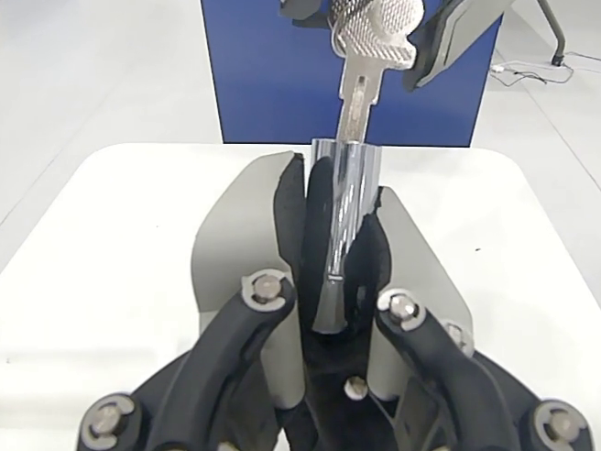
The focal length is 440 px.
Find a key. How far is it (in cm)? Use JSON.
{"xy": [371, 22], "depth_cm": 11.2}
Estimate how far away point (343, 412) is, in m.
0.108
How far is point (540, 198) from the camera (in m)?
1.568
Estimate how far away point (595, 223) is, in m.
1.474
